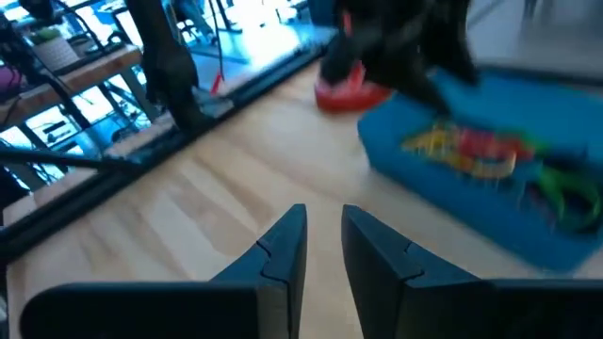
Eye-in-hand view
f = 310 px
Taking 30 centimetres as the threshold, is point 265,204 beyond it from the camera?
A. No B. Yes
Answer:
B. Yes
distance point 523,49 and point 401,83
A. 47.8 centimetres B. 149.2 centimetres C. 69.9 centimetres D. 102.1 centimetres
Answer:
A. 47.8 centimetres
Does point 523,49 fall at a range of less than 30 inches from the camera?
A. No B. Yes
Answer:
B. Yes
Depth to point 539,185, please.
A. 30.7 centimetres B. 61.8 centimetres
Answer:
A. 30.7 centimetres
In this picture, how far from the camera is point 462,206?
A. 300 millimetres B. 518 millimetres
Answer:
A. 300 millimetres
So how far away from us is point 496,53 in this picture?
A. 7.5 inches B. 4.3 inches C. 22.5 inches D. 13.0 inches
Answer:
C. 22.5 inches
